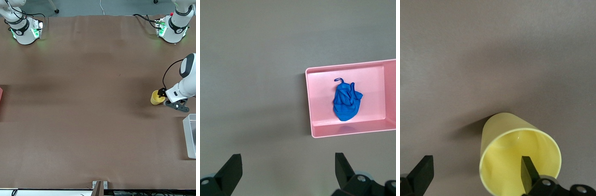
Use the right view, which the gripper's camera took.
Seen from the wrist camera, the cup at [514, 171] is offset from the fingertips by 41 mm to the right.
In the pointing direction, the distance still to close between the jaws and the cup at [514, 171] is 22 mm.
Judging by the wrist camera, the tool tip reaches alignment with the cup at [514, 171] by moving down.
